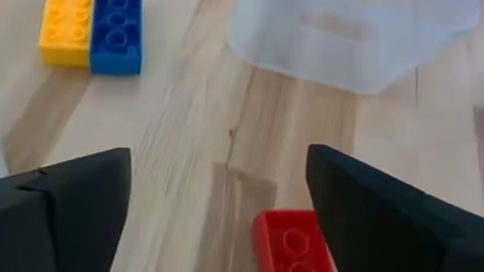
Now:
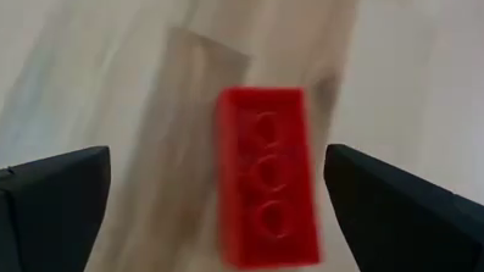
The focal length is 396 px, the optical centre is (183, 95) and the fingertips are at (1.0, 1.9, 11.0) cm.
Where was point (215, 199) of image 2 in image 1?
out of view
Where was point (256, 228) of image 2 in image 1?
out of view
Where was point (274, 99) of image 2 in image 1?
[299, 218]
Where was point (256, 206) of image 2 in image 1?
out of view
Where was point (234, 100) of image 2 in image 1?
[268, 219]
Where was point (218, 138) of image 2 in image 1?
[257, 250]
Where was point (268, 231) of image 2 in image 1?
out of view
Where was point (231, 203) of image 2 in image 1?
out of view
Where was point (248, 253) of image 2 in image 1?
out of view
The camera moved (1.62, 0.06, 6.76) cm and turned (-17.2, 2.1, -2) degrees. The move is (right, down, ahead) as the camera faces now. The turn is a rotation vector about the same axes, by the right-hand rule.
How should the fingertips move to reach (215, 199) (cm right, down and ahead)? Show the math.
Same point in image 1: out of view, so can't triangulate
Depth by eye ≈ 16.1 cm
Right of the camera = (x - centre x) × depth / focal length = (215 - 183) × 16.1 / 396 = 1.3 cm
Down from the camera = (y - centre y) × depth / focal length = (199 - 95) × 16.1 / 396 = 4.2 cm
Offset = (right, down, depth) - fingertips = (1.3, 4.2, 16.1) - (1.0, 1.9, 11.0) = (0.3, 2.3, 5.1) cm
Between the fingers? no
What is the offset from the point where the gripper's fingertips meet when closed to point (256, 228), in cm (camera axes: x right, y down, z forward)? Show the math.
Same point in image 1: out of view, so can't triangulate
Depth by eye ≈ 14.2 cm
Right of the camera = (x - centre x) × depth / focal length = (256 - 183) × 14.2 / 396 = 2.6 cm
Down from the camera = (y - centre y) × depth / focal length = (228 - 95) × 14.2 / 396 = 4.8 cm
Offset = (right, down, depth) - fingertips = (2.6, 4.8, 14.2) - (1.0, 1.9, 11.0) = (1.6, 2.9, 3.2) cm
Between the fingers? no
